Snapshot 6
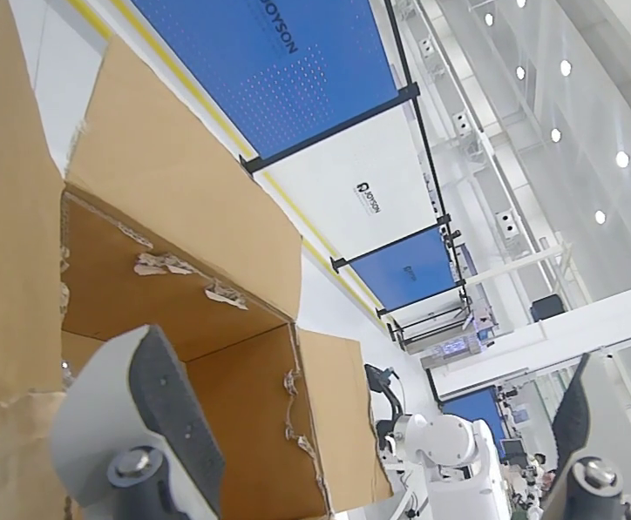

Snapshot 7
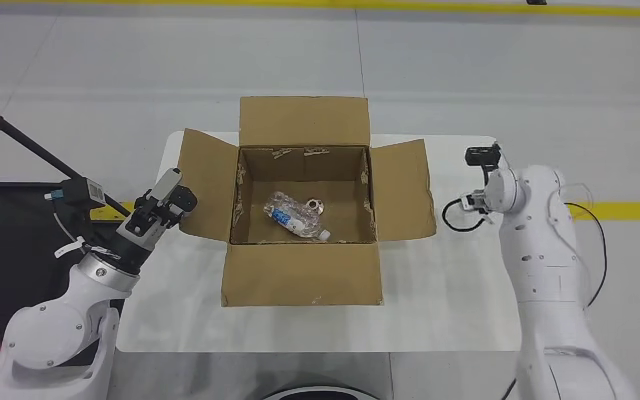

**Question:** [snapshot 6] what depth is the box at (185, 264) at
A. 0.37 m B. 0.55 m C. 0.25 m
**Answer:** A

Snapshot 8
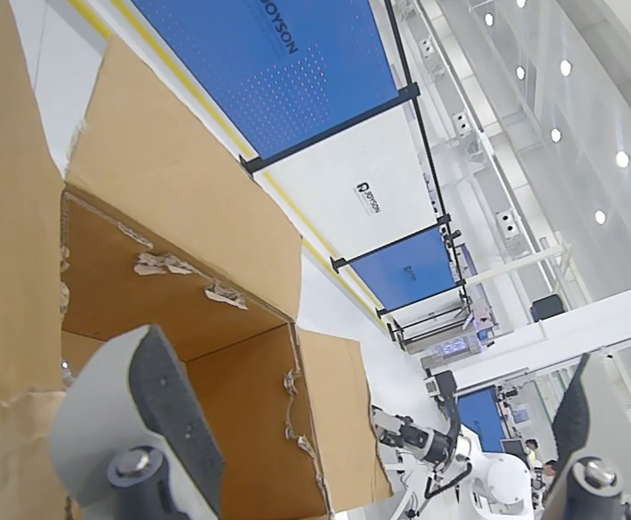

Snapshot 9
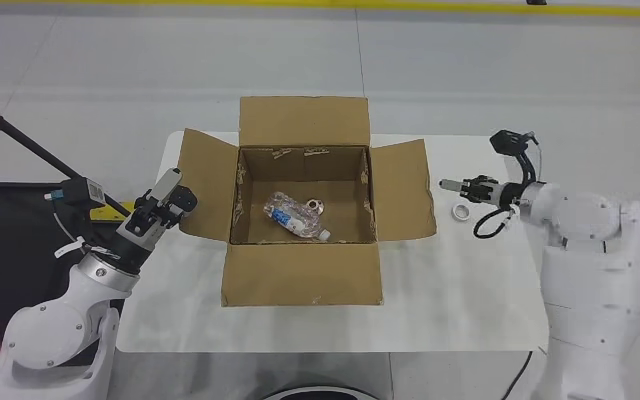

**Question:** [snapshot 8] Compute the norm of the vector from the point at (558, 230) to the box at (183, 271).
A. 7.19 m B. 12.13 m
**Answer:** A

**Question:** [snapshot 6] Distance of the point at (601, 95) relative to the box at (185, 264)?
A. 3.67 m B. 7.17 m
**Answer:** B

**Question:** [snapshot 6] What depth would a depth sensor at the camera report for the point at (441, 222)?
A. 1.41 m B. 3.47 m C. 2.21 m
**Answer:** B

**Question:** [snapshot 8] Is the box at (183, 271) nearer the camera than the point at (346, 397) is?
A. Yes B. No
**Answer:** A

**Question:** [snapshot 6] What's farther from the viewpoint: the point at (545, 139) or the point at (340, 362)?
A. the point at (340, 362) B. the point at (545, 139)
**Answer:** B

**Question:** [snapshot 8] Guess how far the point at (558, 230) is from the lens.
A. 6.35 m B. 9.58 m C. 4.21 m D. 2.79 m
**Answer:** A

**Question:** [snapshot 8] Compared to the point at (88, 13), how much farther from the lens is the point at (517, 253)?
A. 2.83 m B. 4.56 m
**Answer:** B

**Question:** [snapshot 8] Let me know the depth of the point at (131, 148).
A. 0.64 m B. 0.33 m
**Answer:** B

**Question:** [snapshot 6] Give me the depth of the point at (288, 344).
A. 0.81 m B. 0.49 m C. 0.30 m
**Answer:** B

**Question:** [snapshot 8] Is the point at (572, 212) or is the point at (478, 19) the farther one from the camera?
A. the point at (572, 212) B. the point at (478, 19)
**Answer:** B

